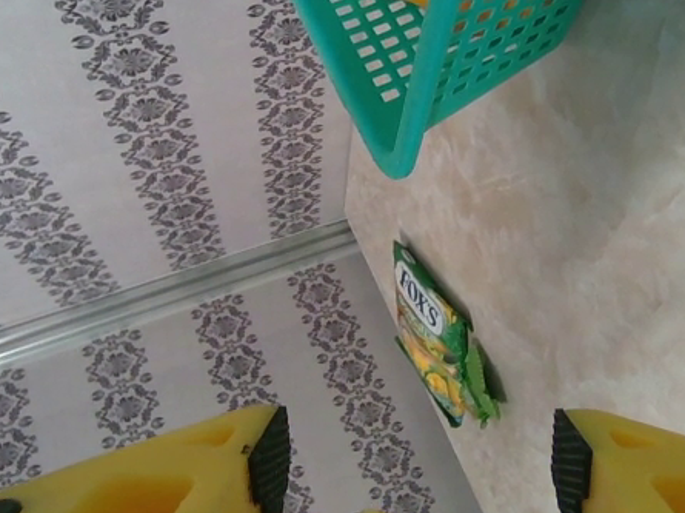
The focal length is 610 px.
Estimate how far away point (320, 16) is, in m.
0.331
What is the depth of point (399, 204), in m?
0.624
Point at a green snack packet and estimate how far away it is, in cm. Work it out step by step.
Location: (433, 330)
Opposite edges: (395, 272), (488, 418)
Size in the image = √((488 - 395)² + (418 - 272)²) = 173 px
True size ≈ 17.0 cm
Depth = focal length × true size / size in the image = 610 × 17.0 / 173 = 59.9 cm
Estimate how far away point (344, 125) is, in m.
0.689
